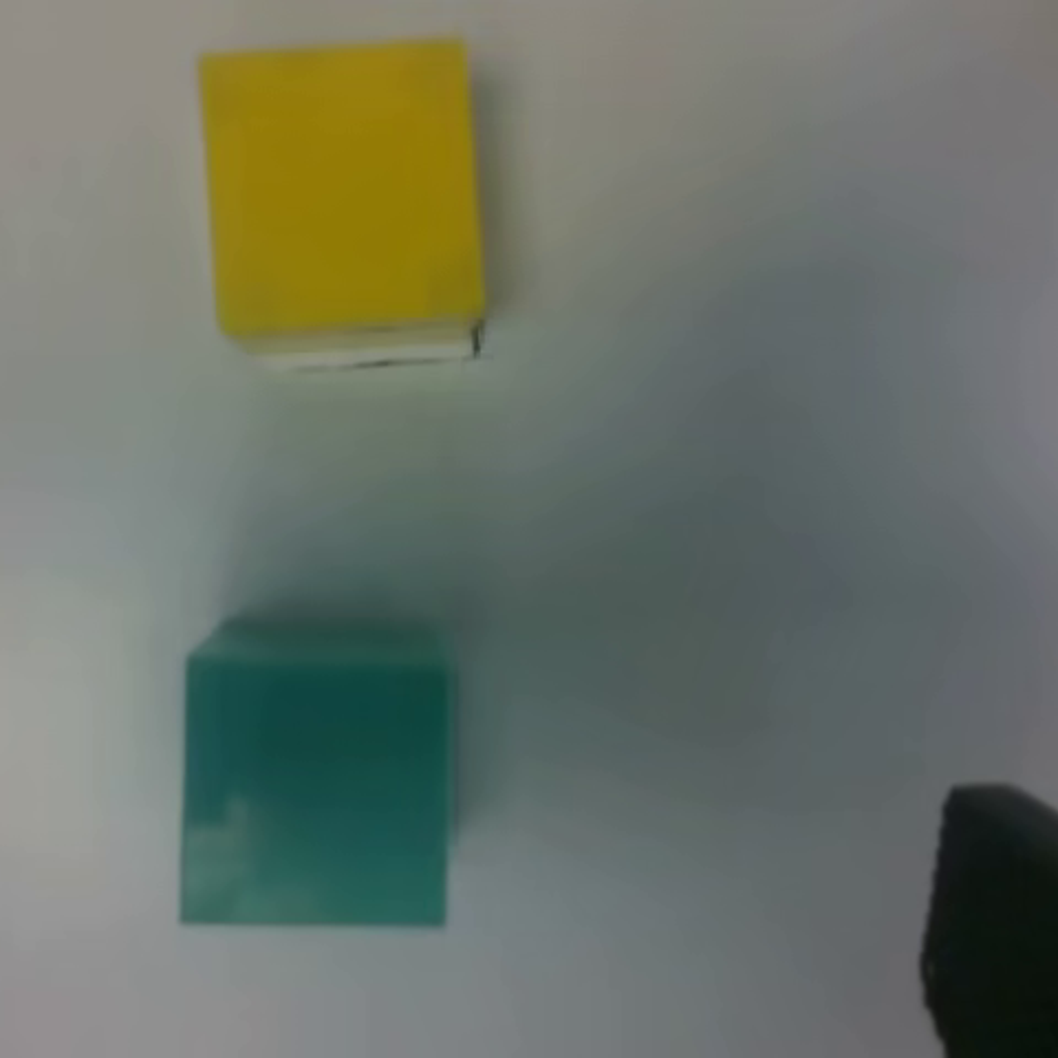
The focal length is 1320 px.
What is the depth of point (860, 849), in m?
0.231
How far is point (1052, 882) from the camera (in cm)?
9.8
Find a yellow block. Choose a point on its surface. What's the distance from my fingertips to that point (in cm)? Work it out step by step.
Where the fingertips would meet: pixel (434, 878), depth ≈ 12.0 cm
Yellow block: pixel (340, 195), depth ≈ 19.3 cm
Forward = object depth - fingertip depth = 19.3 - 12.0 = 7.3 cm
Right of the fingertips ≈ -1.1 cm
Down from the fingertips ≈ -8.0 cm
Distance = √(forward² + right² + down²) = √(7.3² + (-1.1)² + (-8.0)²) = 10.9 cm
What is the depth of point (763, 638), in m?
0.232
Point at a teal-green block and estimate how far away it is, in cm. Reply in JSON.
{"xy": [314, 770], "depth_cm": 19.3}
